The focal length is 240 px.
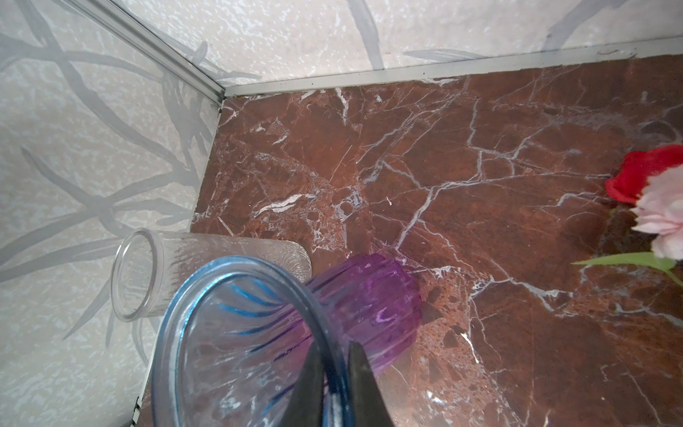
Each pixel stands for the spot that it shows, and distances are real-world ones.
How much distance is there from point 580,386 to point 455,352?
0.308 feet

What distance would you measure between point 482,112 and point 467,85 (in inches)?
1.55

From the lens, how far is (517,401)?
21.9 cm

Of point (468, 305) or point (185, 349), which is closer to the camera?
point (185, 349)

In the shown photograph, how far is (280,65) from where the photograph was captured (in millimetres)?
426

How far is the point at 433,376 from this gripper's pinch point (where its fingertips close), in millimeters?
219

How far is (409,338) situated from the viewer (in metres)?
0.27

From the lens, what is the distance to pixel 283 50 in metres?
0.39

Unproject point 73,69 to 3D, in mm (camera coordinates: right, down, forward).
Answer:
(-407, -215, 378)

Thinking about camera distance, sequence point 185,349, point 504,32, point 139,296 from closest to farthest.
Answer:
point 185,349 → point 139,296 → point 504,32

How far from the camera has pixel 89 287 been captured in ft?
1.45

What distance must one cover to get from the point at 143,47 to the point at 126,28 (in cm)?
3.2

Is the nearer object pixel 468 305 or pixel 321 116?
pixel 468 305

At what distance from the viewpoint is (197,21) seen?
378 mm

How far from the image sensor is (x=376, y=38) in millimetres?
322

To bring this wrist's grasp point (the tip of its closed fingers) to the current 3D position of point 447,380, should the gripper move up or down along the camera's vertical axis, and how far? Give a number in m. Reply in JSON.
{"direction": "down", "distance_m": 0.108}

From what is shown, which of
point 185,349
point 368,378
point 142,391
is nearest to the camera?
point 368,378

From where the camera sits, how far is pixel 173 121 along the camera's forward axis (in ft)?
1.67

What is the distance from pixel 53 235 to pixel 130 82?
0.28 meters

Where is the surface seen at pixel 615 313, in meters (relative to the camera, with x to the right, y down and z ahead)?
(0.237, 0.077, 0.201)

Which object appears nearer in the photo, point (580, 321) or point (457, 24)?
point (580, 321)

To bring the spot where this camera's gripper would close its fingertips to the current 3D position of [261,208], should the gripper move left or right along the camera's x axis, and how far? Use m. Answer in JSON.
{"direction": "left", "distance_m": 0.119}

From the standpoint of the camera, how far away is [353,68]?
0.38 metres

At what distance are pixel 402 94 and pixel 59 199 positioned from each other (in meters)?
0.56

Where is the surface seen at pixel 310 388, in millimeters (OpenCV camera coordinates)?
(-6, 47, 69)

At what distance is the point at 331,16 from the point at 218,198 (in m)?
0.34

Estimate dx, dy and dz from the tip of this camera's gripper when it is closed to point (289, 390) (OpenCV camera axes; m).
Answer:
(-0.021, 0.035, 0.031)
